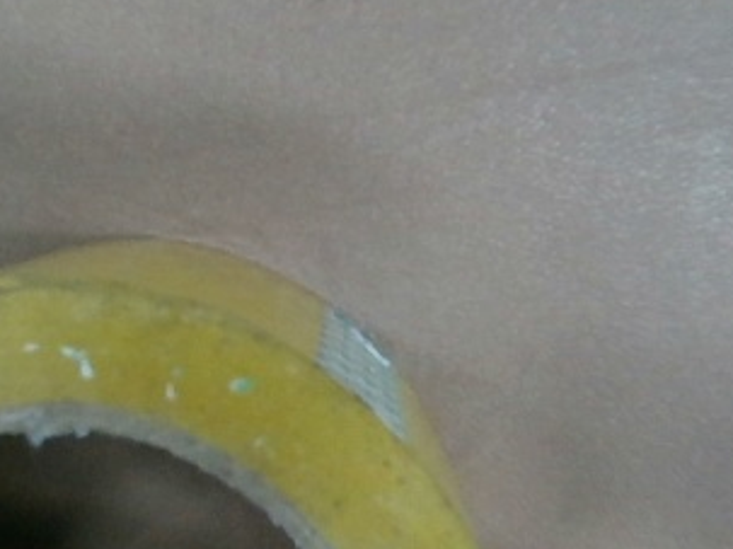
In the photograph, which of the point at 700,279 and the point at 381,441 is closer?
the point at 381,441

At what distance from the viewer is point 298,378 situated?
0.345 ft

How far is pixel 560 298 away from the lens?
0.15 metres

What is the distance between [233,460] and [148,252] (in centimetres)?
4.3

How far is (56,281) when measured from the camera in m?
0.10

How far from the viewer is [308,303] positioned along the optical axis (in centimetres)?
14.0

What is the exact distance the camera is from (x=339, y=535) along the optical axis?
0.354 ft

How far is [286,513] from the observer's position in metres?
0.11

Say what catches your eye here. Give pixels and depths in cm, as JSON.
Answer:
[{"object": "tape", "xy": [95, 393], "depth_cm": 10.5}]

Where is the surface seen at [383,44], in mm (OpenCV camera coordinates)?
(3, -35, 144)

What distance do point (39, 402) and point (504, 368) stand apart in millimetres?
74

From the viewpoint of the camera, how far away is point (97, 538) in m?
0.15

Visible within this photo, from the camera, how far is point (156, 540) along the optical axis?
155 mm

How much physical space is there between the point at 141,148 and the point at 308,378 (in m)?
0.06

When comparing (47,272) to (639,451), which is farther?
(639,451)

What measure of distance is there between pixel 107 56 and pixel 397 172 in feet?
0.16

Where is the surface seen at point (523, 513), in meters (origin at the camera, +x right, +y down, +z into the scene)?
(0.026, 0.040, 0.154)
